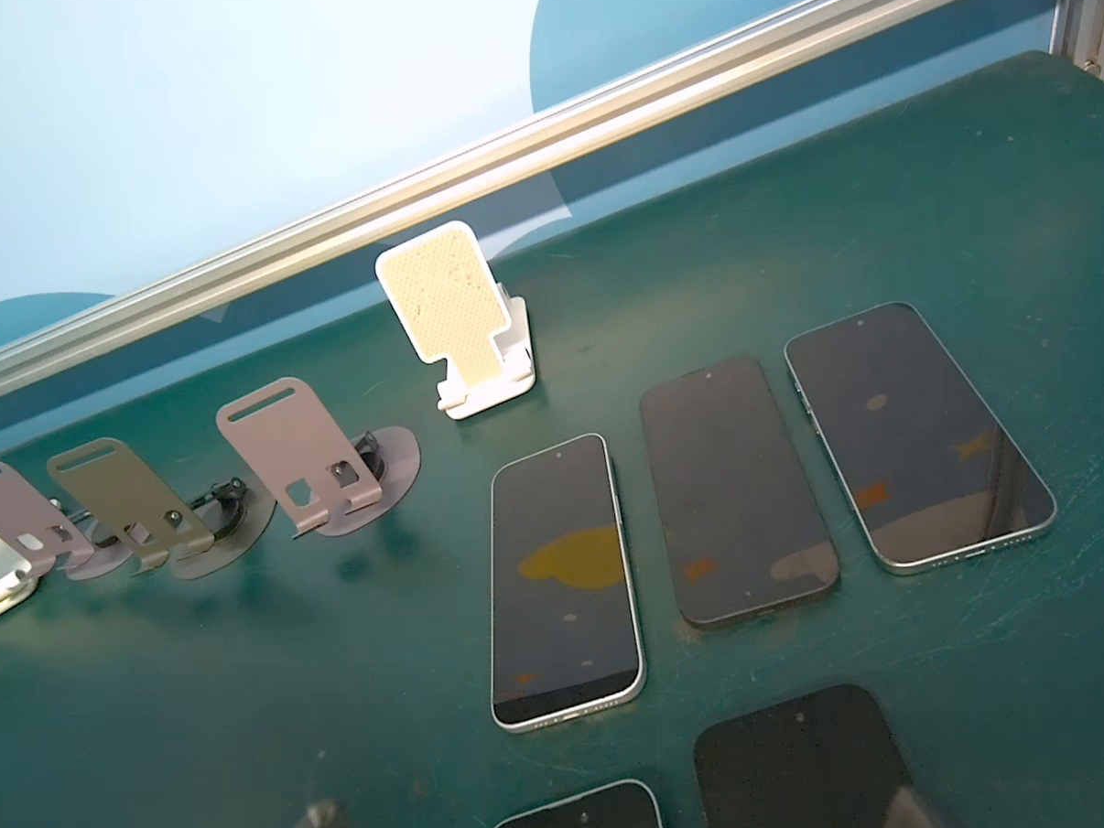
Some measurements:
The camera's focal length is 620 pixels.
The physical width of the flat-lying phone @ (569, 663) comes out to 7 centimetres.
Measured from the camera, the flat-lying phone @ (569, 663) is 28 centimetres away.
